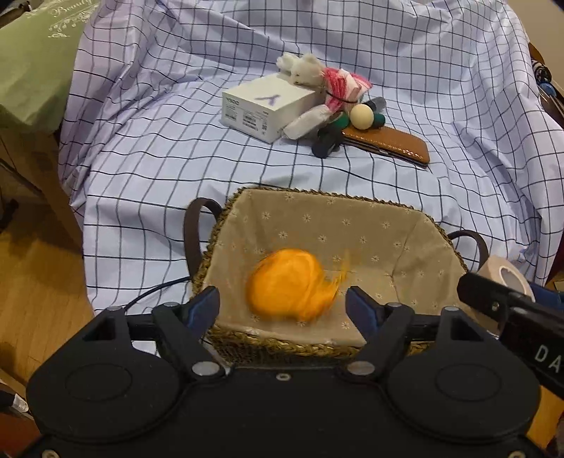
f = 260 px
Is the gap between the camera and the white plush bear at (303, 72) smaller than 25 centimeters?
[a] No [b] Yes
a
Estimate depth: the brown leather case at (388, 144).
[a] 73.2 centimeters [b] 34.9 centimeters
b
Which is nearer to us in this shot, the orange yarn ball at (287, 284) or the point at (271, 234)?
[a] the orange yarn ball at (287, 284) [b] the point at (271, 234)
a
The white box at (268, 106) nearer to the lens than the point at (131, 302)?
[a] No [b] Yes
a
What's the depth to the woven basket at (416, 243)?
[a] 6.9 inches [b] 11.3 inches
b
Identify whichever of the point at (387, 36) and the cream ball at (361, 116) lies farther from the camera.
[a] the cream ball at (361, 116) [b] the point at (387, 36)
b
